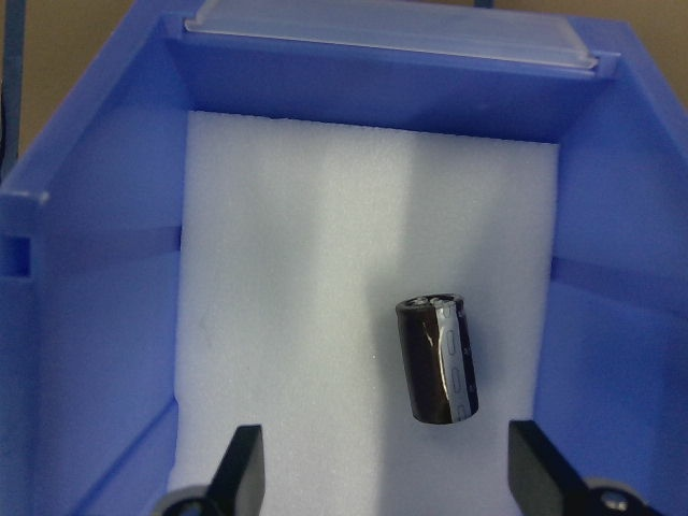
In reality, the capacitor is 3.2 cm wide.
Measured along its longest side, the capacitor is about 6.0 cm.
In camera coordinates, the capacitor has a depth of 22.9 cm.
